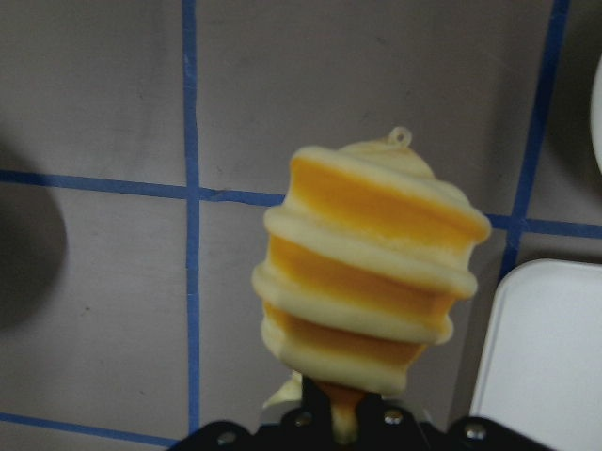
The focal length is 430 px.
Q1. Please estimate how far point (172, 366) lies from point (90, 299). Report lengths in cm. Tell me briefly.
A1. That's roughly 9.1 cm.

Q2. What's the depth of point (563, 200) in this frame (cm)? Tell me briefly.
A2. About 30.5 cm from the camera.

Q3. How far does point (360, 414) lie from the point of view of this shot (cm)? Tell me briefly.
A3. Somewhere near 12.0 cm.

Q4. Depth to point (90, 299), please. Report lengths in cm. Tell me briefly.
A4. 37.0 cm or so.

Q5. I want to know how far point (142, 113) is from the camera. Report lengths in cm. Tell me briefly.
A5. It's roughly 32.0 cm from the lens.

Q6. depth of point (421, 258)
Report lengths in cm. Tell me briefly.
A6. 10.8 cm from the camera.

